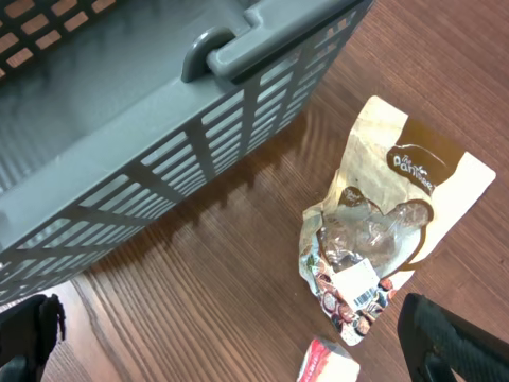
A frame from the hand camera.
The estimated length of the packet near [409, 184] is 20.0 cm.
The distance between the camera and the packet near [409, 184] comes out to 33.4 cm.
In reality, the packet near [409, 184] is 12.1 cm wide.
